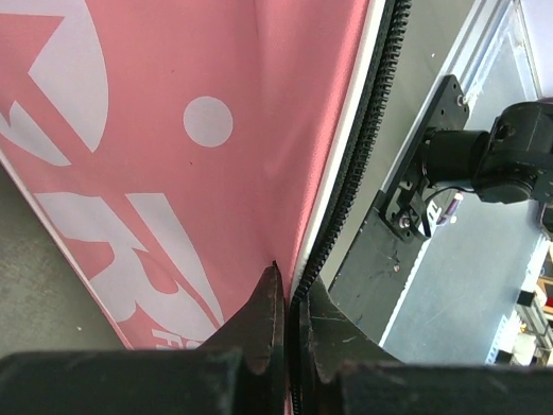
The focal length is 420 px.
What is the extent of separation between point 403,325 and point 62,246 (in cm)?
40.3

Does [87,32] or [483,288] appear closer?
[87,32]

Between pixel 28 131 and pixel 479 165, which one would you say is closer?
pixel 28 131

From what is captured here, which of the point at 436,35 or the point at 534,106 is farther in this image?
the point at 436,35

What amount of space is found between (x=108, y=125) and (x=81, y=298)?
109 mm

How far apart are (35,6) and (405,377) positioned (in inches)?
8.82

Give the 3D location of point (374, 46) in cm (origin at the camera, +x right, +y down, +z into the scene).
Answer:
(2.3, -3.7, 9.7)

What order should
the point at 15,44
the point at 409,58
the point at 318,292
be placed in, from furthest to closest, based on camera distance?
1. the point at 409,58
2. the point at 15,44
3. the point at 318,292

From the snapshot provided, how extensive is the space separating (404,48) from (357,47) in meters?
0.370

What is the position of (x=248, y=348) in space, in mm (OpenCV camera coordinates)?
(-5, 27, 79)

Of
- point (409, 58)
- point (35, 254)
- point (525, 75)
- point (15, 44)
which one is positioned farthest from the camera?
point (525, 75)

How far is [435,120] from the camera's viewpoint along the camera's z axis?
0.468 metres

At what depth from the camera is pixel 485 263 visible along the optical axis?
0.653 metres

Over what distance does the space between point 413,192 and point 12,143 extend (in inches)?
14.68

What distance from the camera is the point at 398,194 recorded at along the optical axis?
441 mm

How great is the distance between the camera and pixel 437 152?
1.443 ft

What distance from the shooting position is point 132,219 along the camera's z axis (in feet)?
0.706

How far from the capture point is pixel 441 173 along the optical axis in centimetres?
44.0

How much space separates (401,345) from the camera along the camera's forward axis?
504mm

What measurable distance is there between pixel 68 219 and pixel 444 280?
0.489 meters

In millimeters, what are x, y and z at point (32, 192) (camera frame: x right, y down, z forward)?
(-126, -8, 218)

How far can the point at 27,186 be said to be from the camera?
21.7cm

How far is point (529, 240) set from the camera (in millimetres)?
783
